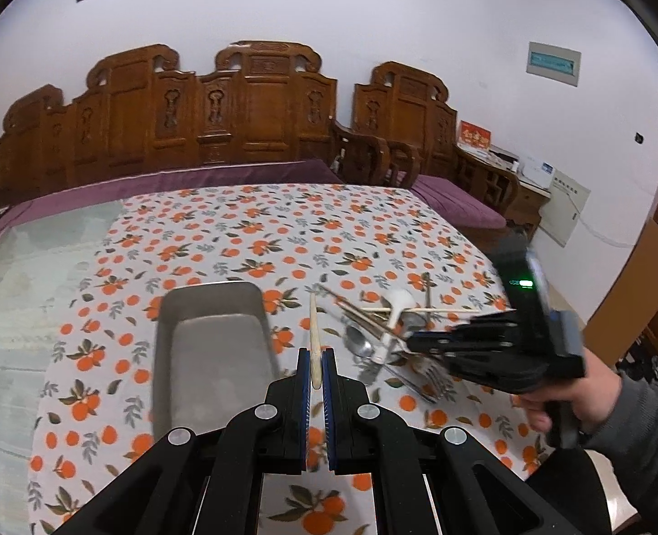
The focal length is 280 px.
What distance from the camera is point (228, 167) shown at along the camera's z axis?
3.757ft

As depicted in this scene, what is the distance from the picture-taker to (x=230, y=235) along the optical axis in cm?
50.3

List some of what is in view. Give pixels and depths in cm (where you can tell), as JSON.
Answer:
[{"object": "grey metal tray", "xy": [212, 355], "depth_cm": 28.8}, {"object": "pale chopstick", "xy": [314, 328]}]

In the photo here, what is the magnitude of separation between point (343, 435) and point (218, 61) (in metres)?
1.491

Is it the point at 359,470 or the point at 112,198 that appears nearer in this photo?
the point at 359,470

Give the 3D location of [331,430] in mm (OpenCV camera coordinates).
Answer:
(1, 48, 73)

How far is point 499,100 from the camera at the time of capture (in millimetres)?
1454

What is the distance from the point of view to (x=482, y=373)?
180 millimetres

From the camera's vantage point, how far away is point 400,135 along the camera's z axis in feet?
4.698

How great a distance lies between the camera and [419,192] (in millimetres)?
1126

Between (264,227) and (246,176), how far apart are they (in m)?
0.643

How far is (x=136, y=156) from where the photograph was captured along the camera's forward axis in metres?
1.033

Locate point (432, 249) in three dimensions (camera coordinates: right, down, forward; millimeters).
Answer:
(225, -40, 576)

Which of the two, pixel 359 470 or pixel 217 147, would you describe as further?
pixel 217 147

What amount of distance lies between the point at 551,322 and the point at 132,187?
1.304m

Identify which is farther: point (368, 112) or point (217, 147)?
point (368, 112)

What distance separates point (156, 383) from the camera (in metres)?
0.204

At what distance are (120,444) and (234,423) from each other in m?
0.245
